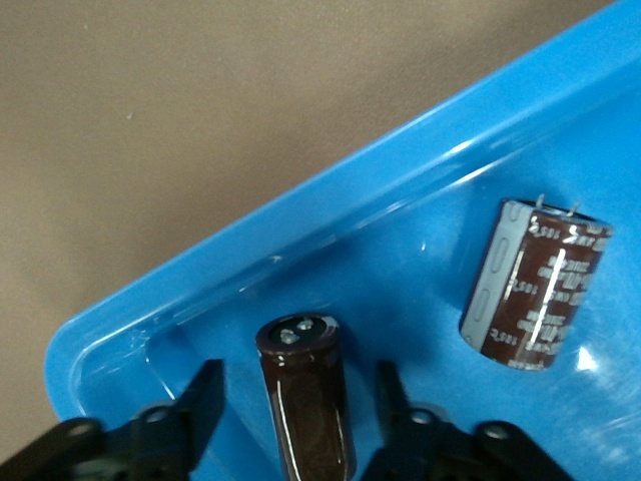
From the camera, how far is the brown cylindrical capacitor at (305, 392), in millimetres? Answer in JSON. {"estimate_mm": 130}
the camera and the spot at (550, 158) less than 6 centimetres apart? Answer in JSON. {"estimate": false}
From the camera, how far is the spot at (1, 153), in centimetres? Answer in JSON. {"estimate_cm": 15.6}
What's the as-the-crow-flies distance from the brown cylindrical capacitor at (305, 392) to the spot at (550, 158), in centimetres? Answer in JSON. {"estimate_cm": 10.9}
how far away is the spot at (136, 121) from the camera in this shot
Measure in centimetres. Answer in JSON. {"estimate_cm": 14.3}
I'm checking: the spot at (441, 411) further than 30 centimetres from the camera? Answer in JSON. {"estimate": false}
